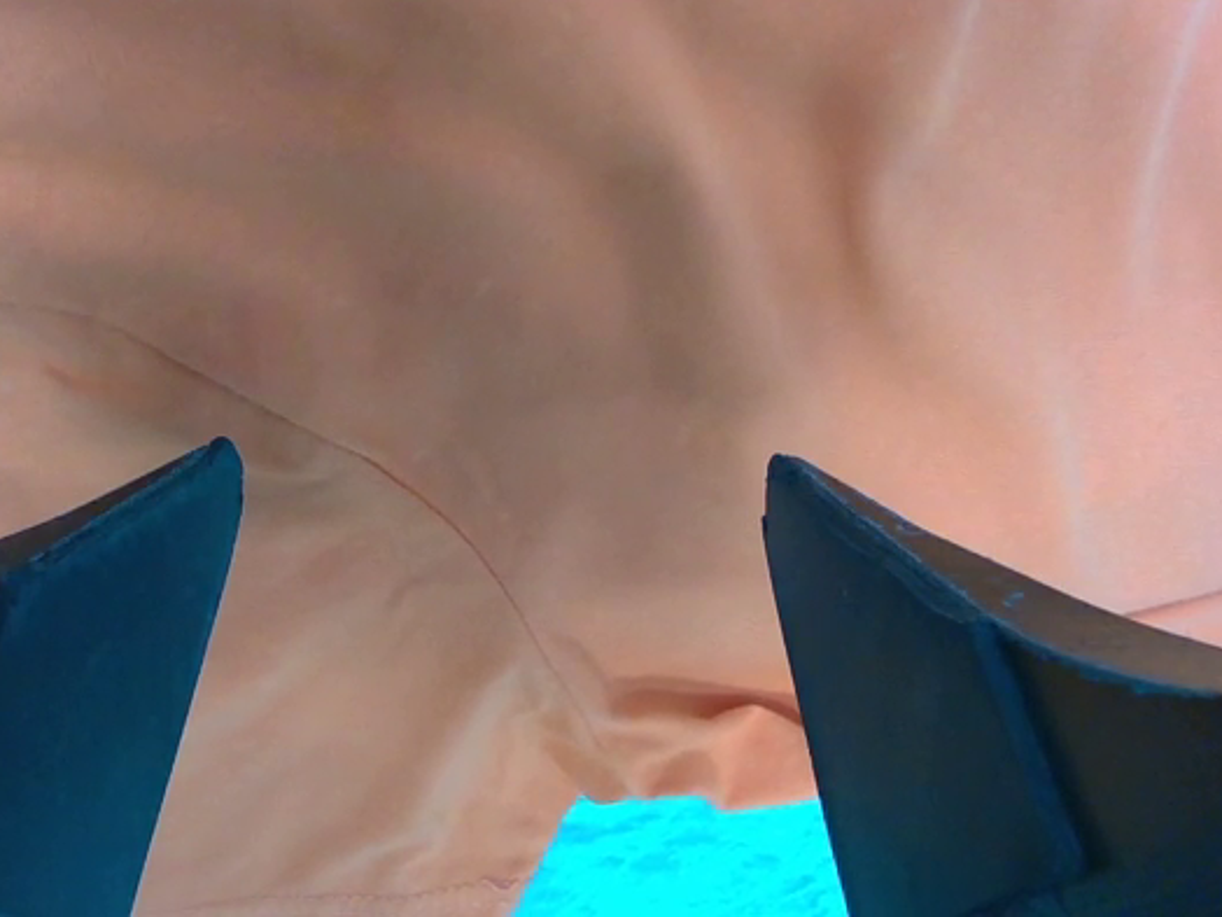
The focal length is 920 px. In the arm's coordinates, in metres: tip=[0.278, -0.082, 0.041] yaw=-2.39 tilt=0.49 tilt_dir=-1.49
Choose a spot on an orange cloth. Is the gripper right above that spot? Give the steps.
Orange cloth: pixel (525, 164)
Where the gripper would land: (452, 375)
Gap right in the picture ≈ 0.014 m
Gap up in the picture ≈ 0.042 m
Picture right, in the arm's axes = (cos(yaw), sin(yaw)) = (cos(-2.39), sin(-2.39)) = (-0.731, -0.683)
Picture up, in the arm's axes = (-sin(yaw), cos(yaw)) = (0.683, -0.731)
Move = gap right × picture right + gap up × picture up = 0.014 × (-0.731, -0.683) + 0.042 × (0.683, -0.731) = (0.018, -0.040) m
Goal = tip + move = (0.278, -0.082) + (0.018, -0.040) = (0.296, -0.122) m
Distance to move = √(0.018² + (-0.040)²) = 0.044 m
Lined up (within 0.02 m)? 0.044 ≥ 0.02, so no
